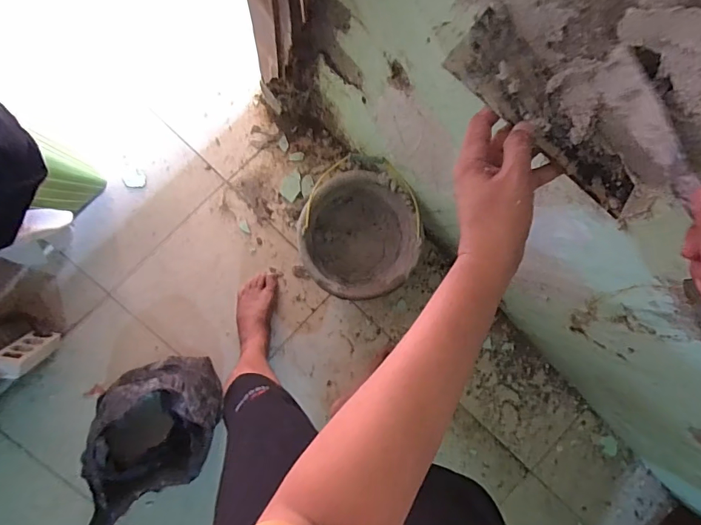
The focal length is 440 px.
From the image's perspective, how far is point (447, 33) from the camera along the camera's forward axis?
17.81 inches

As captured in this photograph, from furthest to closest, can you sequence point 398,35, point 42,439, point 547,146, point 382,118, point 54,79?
point 42,439, point 54,79, point 382,118, point 398,35, point 547,146

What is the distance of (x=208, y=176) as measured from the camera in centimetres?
117.8

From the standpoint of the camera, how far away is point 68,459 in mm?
1232

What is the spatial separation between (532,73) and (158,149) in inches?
40.62

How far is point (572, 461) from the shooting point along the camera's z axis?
1.311 meters

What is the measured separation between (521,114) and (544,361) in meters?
1.084

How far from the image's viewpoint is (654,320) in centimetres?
57.8

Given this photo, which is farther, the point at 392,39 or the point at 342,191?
the point at 342,191

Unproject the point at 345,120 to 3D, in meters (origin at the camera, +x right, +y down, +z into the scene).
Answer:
(-0.008, -0.335, 1.023)

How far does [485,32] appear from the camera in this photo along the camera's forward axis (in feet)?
1.176

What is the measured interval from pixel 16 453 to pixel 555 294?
4.500ft

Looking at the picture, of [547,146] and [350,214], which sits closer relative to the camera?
[547,146]

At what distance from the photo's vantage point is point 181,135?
116.5 cm

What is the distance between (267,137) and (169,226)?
34.5 cm

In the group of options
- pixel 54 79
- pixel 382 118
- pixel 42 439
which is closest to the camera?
pixel 382 118

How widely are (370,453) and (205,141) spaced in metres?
1.060

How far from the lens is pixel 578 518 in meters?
1.323

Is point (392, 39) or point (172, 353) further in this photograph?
point (172, 353)

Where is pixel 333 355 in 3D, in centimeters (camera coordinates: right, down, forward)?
(-4.1, 25.3, 120.6)

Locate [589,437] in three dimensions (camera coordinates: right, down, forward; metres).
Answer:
(0.741, 0.542, 1.309)

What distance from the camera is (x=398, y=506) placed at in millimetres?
313

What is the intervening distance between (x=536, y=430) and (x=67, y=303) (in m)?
1.343
